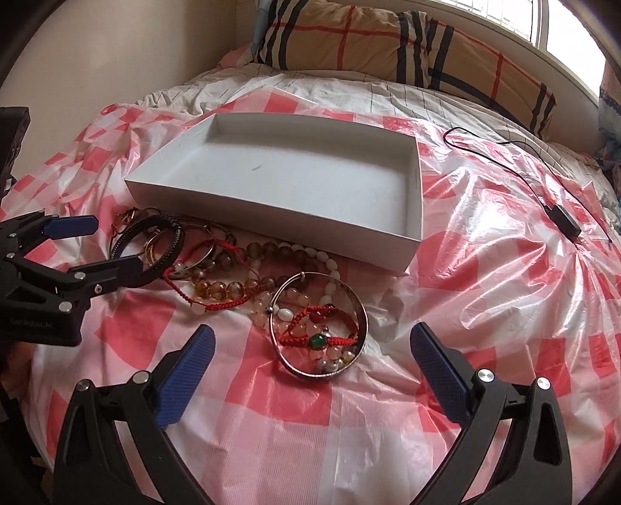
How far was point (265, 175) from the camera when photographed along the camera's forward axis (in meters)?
0.24

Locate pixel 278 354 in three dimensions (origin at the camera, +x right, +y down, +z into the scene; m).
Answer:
(-0.018, 0.051, 0.122)

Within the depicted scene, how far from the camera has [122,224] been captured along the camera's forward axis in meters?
0.18

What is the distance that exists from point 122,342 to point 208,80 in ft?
2.94

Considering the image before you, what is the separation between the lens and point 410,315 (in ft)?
0.47

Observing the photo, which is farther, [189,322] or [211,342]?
[189,322]

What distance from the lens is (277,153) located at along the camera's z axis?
266mm

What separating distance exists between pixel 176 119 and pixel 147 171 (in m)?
0.33

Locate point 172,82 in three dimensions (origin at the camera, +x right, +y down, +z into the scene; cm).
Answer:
(-55.2, -70.4, 62.3)

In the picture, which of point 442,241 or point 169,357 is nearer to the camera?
point 169,357

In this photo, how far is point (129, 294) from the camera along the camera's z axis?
0.473 feet

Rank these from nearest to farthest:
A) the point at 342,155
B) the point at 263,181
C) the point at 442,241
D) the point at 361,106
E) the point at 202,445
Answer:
the point at 202,445
the point at 442,241
the point at 263,181
the point at 342,155
the point at 361,106

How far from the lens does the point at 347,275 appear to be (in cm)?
17.0

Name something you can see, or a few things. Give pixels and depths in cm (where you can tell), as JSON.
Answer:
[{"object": "shallow white box", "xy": [413, 182]}, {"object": "green bead", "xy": [318, 341], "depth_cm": 11.7}, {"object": "cream wall", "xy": [116, 46]}, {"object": "adapter", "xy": [564, 219]}, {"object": "black braided bracelet", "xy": [177, 242]}, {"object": "silver bangle", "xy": [358, 310]}]

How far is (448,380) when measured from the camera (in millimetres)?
70

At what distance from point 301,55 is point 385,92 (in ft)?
1.19

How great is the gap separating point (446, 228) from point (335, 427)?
17.6 centimetres

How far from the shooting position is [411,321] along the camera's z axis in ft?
0.46
